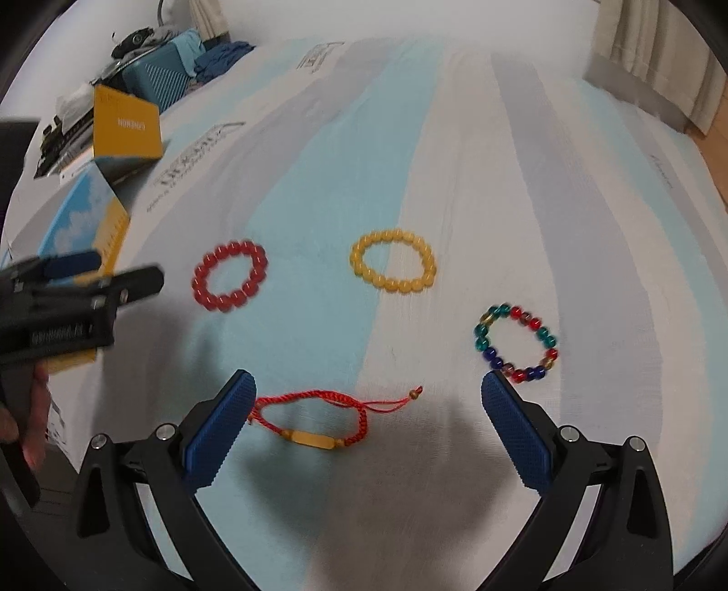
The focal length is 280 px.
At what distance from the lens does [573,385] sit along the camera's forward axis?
167 mm

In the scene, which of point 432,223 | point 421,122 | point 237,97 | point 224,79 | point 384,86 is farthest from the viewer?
point 224,79

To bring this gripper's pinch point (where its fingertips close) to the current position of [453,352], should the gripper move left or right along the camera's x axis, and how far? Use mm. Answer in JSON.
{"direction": "right", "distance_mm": 56}

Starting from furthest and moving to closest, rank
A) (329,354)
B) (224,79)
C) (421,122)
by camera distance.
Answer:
(224,79) > (421,122) > (329,354)

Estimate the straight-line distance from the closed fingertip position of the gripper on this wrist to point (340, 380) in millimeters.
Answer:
60

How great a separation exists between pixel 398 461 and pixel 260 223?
0.243 m

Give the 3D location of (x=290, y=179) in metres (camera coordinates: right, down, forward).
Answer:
(-0.095, -0.137, 0.298)

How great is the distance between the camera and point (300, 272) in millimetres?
227

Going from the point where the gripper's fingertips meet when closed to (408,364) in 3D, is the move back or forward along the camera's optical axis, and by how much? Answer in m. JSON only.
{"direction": "forward", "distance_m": 0.056}

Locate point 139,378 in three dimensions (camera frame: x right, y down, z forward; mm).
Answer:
(-209, 74, 181)

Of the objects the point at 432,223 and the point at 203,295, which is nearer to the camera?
the point at 203,295

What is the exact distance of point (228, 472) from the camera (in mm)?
150

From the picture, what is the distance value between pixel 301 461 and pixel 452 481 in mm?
98

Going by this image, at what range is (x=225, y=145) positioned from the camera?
0.372 meters

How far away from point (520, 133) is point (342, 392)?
18.68 inches

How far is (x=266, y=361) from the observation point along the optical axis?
7.51 inches

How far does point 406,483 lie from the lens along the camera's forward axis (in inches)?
5.79

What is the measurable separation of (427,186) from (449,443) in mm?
248

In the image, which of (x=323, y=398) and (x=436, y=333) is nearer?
(x=323, y=398)

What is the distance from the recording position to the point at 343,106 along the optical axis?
16.39 inches

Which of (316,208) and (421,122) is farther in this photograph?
(421,122)

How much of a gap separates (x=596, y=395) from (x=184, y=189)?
523mm

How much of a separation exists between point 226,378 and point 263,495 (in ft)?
0.299

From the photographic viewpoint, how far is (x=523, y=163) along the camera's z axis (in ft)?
1.037

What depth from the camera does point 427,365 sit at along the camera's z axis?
185 mm

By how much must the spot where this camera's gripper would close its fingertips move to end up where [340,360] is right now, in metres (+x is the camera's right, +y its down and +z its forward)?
(-0.022, 0.007, 0.059)

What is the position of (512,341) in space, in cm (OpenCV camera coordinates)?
(10.5, 3.3, 18.9)
